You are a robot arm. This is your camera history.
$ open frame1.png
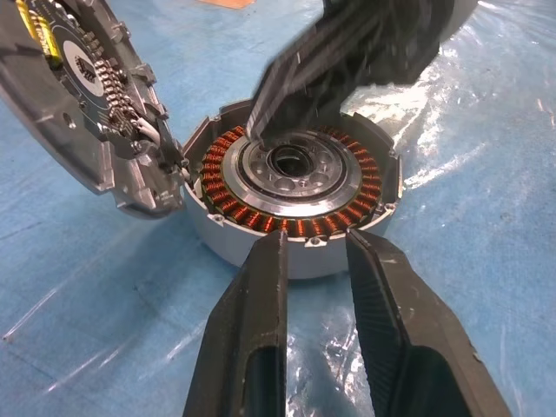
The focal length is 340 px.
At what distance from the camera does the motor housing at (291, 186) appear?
Approximately 13.5 centimeters.
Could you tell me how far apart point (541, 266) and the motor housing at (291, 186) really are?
Approximately 12.0 centimeters.
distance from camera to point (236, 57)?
Approximately 28.7 centimeters.
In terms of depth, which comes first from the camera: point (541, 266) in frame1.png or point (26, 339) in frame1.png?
Point (26, 339) in frame1.png.
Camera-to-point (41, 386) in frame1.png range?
Approximately 10.6 centimeters.
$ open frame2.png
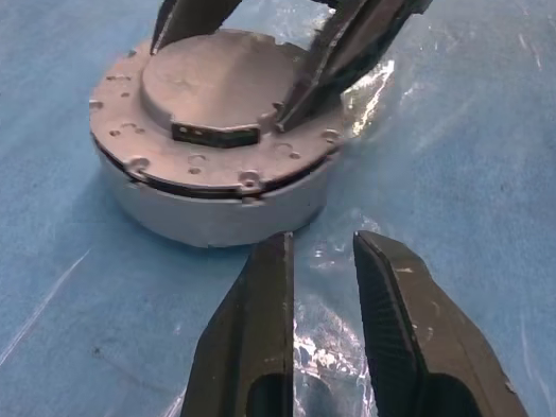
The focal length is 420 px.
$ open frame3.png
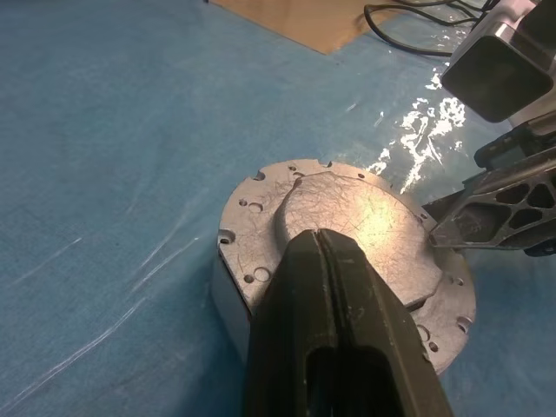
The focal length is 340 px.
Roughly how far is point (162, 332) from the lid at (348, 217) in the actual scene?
Approximately 7.8 centimeters.
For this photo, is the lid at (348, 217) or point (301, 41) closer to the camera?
The lid at (348, 217).
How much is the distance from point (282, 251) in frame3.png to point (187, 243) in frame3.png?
Approximately 5.7 centimeters.
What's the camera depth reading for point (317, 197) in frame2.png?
Approximately 15.1 centimeters.
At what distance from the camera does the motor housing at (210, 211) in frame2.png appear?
Approximately 13.2 centimeters.
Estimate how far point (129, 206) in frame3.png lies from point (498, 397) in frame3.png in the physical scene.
Approximately 17.0 centimeters.
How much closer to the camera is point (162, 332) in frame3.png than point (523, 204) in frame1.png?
6.1 centimeters.
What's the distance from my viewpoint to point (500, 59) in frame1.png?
Approximately 32.2 centimeters.
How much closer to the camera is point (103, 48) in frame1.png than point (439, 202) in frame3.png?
4.5 centimeters.
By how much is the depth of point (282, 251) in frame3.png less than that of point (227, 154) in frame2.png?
2.6 centimeters.
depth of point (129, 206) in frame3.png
Approximately 15.2 centimeters.
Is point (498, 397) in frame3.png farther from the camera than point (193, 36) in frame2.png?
No.
